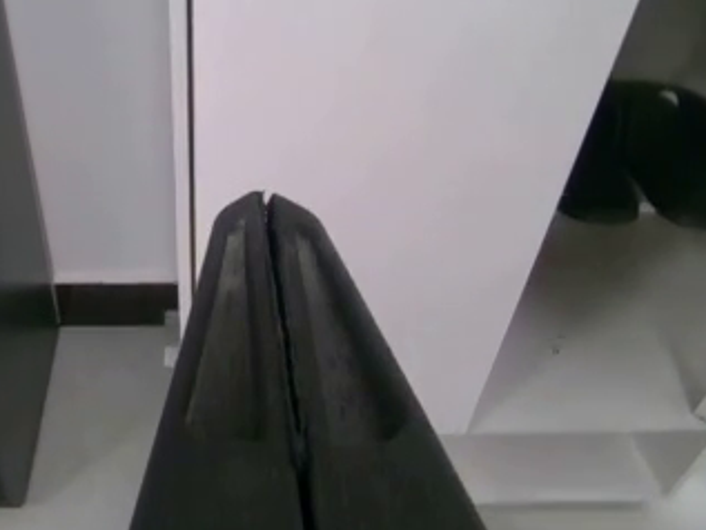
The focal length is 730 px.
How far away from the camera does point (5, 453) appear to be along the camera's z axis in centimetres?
64.0

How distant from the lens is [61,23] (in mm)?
632

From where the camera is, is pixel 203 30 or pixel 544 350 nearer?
pixel 203 30

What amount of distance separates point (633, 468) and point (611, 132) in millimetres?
363

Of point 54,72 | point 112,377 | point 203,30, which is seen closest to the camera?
point 203,30

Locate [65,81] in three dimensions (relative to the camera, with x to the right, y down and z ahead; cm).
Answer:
(-27.9, -18.0, 66.9)

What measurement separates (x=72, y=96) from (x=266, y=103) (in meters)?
0.339

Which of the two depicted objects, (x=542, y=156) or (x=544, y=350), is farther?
(x=544, y=350)

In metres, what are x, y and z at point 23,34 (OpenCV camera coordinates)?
(-0.306, -0.216, 0.632)

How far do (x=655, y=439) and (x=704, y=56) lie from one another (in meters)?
0.373

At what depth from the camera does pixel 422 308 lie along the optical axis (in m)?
0.570

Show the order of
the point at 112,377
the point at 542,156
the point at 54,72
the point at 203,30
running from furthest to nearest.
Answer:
the point at 112,377
the point at 54,72
the point at 542,156
the point at 203,30

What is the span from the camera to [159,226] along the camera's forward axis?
803mm

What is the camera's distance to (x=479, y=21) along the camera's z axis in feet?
1.395

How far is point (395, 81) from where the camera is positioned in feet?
1.446

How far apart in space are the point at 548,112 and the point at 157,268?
52.0cm

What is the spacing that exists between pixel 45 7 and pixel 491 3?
415mm

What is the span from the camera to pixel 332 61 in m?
0.425

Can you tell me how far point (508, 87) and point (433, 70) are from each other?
4.8 cm

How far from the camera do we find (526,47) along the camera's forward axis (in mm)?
442

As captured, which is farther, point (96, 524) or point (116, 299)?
point (116, 299)

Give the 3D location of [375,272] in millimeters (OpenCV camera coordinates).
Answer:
(13, 6, 539)

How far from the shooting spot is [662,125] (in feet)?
2.202
